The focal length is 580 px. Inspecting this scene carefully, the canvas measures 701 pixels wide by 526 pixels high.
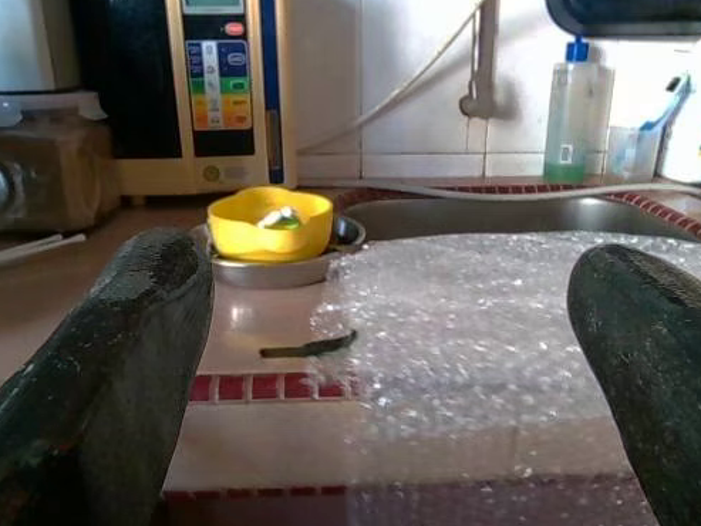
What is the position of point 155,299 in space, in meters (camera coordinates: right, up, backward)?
(-0.026, -0.005, -0.075)

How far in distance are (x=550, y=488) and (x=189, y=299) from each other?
0.354m

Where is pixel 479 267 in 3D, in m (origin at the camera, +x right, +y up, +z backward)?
(0.099, -0.003, -0.435)

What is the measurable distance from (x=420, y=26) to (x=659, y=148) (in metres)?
0.410

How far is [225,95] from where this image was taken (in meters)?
0.662

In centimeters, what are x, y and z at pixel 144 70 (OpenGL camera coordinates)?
(-23.5, 22.0, -64.4)

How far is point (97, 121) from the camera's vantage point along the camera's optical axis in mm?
611

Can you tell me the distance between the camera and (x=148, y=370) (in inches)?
2.83

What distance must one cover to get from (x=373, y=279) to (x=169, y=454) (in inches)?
13.38

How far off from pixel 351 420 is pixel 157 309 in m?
0.286

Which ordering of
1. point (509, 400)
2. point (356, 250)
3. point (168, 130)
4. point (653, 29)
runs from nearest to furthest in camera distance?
point (509, 400)
point (356, 250)
point (168, 130)
point (653, 29)

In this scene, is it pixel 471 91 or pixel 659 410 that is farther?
pixel 471 91

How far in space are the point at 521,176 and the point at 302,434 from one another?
0.646m

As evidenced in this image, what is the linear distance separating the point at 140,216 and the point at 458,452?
47.7 centimetres

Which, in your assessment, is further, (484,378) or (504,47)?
(504,47)

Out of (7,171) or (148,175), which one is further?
(148,175)

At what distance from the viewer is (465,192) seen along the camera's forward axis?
31.74 inches

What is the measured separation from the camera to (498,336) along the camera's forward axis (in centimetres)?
36.4

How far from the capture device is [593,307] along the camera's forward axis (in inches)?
3.71

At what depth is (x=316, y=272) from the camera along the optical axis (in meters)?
0.467

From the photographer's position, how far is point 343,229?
0.543 metres

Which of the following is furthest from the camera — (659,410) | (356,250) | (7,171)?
(7,171)

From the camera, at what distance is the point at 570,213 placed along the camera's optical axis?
805 mm
